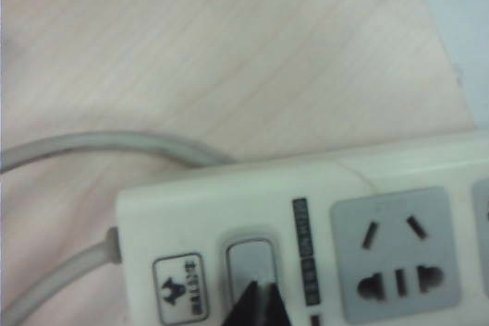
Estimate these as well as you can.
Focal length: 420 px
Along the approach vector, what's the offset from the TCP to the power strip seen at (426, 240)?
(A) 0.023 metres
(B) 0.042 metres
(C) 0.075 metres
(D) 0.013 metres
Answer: A
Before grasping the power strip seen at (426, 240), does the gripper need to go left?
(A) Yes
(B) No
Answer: B
